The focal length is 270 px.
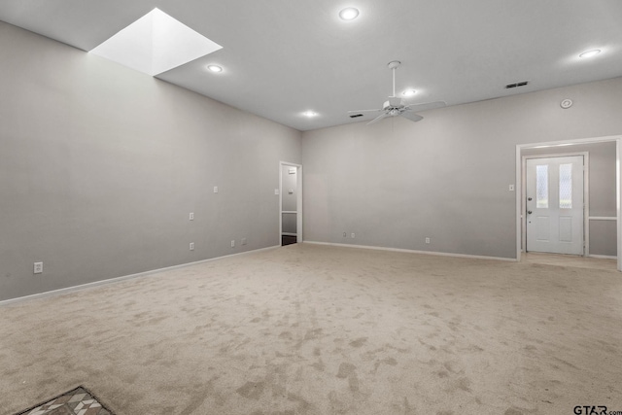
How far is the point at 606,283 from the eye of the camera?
12.1 feet

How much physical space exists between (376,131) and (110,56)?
5172 mm

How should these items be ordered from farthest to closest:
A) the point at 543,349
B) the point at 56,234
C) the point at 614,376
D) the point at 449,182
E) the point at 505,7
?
1. the point at 449,182
2. the point at 56,234
3. the point at 505,7
4. the point at 543,349
5. the point at 614,376

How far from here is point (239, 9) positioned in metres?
2.75

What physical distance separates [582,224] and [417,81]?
186 inches

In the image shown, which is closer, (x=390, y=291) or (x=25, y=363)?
(x=25, y=363)

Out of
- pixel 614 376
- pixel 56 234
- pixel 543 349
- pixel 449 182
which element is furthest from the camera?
pixel 449 182

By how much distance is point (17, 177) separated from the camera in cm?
301

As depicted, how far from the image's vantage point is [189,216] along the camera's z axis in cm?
475

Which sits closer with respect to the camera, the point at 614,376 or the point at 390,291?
the point at 614,376

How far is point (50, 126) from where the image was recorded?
3.23 metres

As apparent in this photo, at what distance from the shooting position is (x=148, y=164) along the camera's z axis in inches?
165

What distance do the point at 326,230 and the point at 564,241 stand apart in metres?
5.27

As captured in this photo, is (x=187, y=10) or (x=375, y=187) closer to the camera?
(x=187, y=10)

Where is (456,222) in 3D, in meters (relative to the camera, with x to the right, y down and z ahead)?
(3.03, 0.30, 5.56)

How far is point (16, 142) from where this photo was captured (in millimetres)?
2994

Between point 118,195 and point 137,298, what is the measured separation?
161cm

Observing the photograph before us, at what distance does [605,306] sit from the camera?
112 inches

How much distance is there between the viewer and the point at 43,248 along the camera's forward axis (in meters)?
3.17

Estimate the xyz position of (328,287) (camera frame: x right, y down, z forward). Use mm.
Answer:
(240, 1064, 3562)

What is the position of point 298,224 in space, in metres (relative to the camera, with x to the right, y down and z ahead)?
(-0.35, 0.47, 7.64)

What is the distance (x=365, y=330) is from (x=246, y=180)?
439cm

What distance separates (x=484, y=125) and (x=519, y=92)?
0.74 meters
